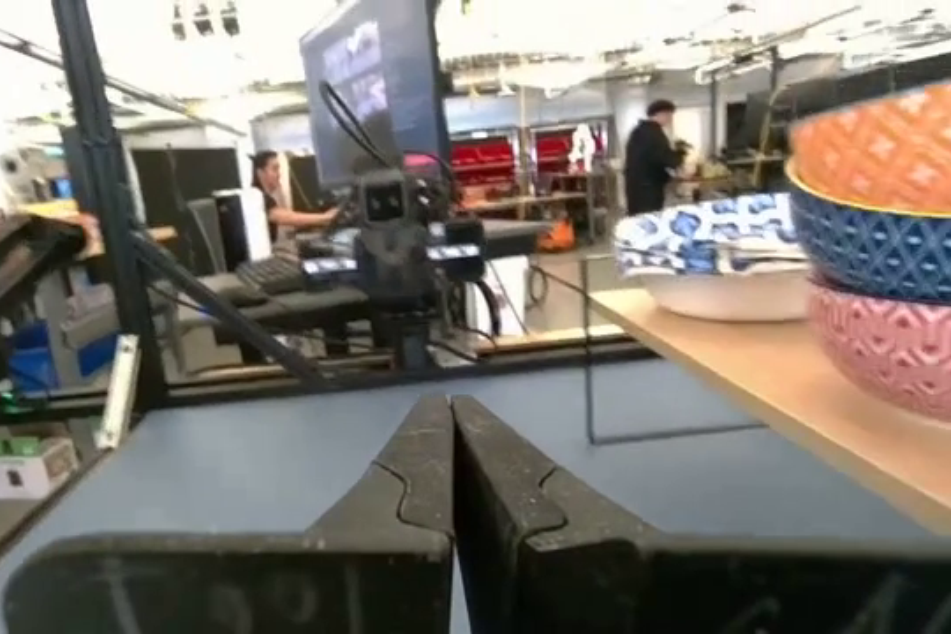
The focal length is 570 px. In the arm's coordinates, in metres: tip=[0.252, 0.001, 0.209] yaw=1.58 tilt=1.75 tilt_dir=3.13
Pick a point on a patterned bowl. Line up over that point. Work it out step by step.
Patterned bowl: at (879, 252)
Where the gripper would land: below the image
Offset right in the image ≈ 0.167 m
Offset up in the image ≈ 0.100 m
Image right, in the arm's axes = (cos(yaw), sin(yaw)) = (cos(1.58), sin(1.58)) = (-0.009, 1.000)
Image up, in the arm's axes = (-sin(yaw), cos(yaw)) = (-1.000, -0.009)
Move = offset right · image right + offset up · image up = 0.167 · (-0.009, 1.000) + 0.100 · (-1.000, -0.009) = (-0.102, 0.166) m
New position = tip + move = (0.252, 0.001) + (-0.102, 0.166) = (0.150, 0.167) m
Length of the move = √((-0.102)² + 0.166²) = 0.195 m
Lined up already (within 0.02 m)? 0.195 ≥ 0.02, so no
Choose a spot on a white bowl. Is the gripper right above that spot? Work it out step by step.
White bowl: at (719, 298)
Where the gripper would land: below the image
Offset right in the image ≈ 0.205 m
Offset up in the image ≈ 0.273 m
Image right, in the arm's axes = (cos(yaw), sin(yaw)) = (cos(1.58), sin(1.58)) = (-0.009, 1.000)
Image up, in the arm's axes = (-sin(yaw), cos(yaw)) = (-1.000, -0.009)
Move = offset right · image right + offset up · image up = 0.205 · (-0.009, 1.000) + 0.273 · (-1.000, -0.009) = (-0.275, 0.203) m
New position = tip + move = (0.252, 0.001) + (-0.275, 0.203) = (-0.023, 0.204) m
Length of the move = √((-0.275)² + 0.203²) = 0.342 m
Lined up (within 0.02 m)? 0.342 ≥ 0.02, so no
